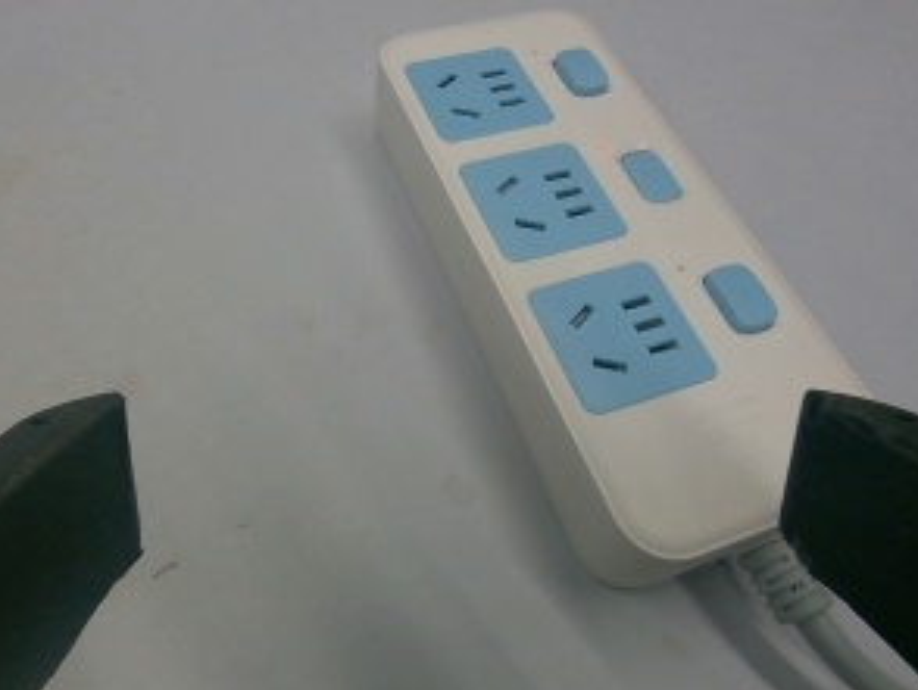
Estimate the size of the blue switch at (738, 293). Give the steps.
Physical span ≈ 1.8 cm
Edges: (722, 268), (763, 330)
Span in the image = √((763 - 722)² + (330 - 268)²) = 74 px
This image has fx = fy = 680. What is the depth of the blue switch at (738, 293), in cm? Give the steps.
Depth = focal length · physical span / span in the image = 680 · 1.8 / 74 = 16.5 cm
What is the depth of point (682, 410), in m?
0.147
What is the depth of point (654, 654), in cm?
14.9
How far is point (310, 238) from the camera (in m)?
0.200
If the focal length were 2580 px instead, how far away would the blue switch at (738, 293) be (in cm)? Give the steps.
Depth = focal length · physical span / span in the image = 2580 · 1.8 / 74 = 62.8 cm
